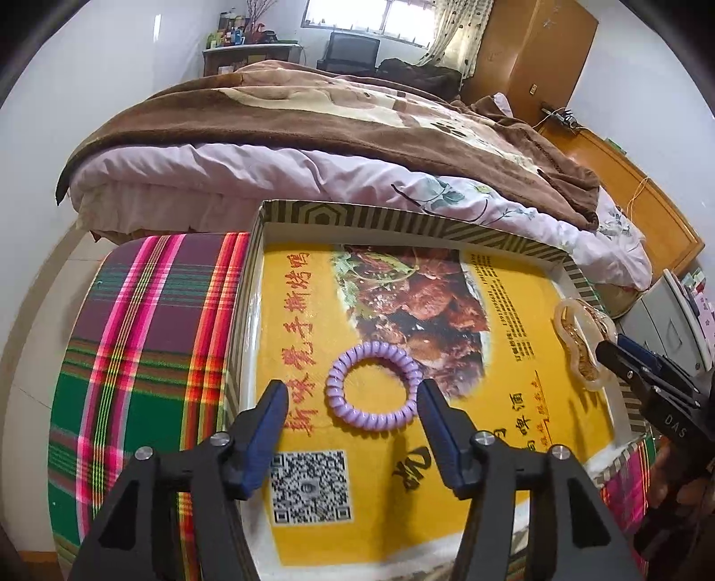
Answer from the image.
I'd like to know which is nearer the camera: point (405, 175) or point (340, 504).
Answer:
point (340, 504)
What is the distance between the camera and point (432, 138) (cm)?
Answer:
61.4cm
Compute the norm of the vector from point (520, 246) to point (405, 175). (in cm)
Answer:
26.8cm
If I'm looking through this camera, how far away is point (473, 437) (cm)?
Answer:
7.5cm
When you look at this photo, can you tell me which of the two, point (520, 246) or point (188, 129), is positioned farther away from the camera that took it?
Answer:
point (188, 129)
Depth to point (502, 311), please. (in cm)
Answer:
20.5cm
